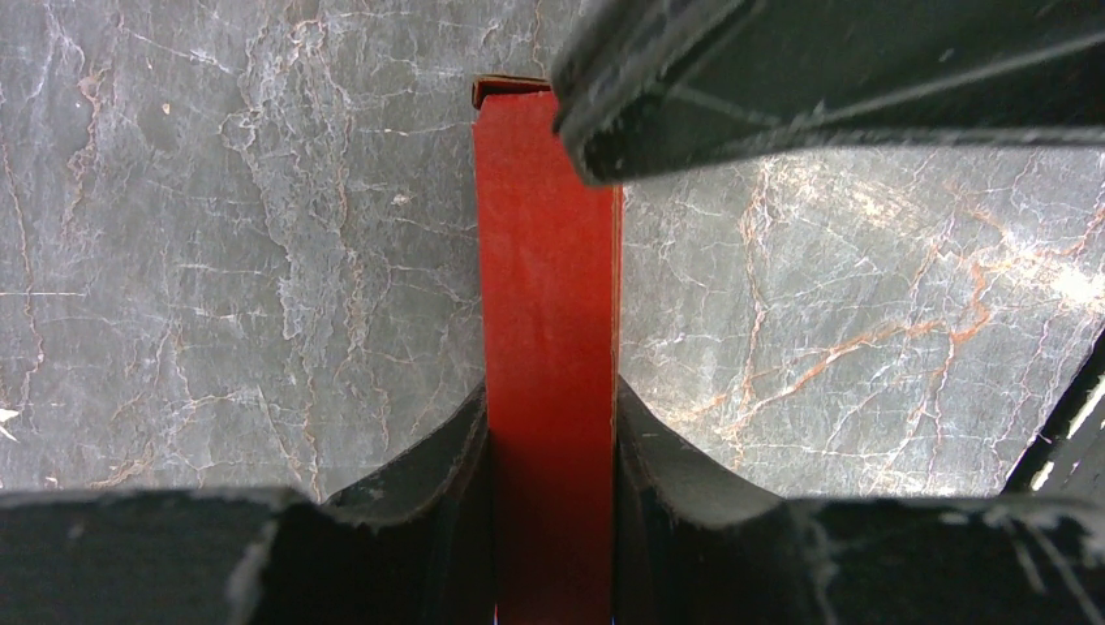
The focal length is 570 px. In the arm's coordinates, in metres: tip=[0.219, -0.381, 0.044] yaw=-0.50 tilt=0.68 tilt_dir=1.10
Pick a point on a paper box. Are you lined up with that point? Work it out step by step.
Paper box: pixel (547, 300)
Spot straight below the gripper: (553, 384)
Offset right in the image ~ 0.001 m
Offset up in the image ~ 0.031 m
Image right, in the arm's axes = (cos(yaw), sin(yaw)) = (cos(-0.50), sin(-0.50)) = (0.878, -0.479)
Image up, in the arm's axes = (-sin(yaw), cos(yaw)) = (0.479, 0.878)
Move = offset right * image right + offset up * image up = 0.001 * (0.878, -0.479) + 0.031 * (0.479, 0.878) = (0.016, 0.027) m
New position = tip + move = (0.219, -0.381) + (0.016, 0.027) = (0.235, -0.354) m
Length of the move = sqrt(0.016**2 + 0.027**2) = 0.031 m
Lined up (within 0.02 m)? 0.031 >= 0.02, so no
